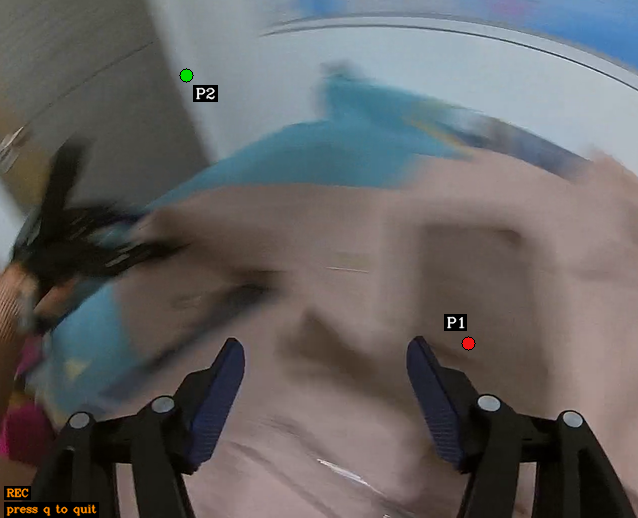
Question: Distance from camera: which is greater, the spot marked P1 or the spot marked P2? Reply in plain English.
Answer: The spot marked P2 is further away.

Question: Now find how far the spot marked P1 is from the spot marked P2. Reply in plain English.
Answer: Roughly 1.476 meters in a straight line.

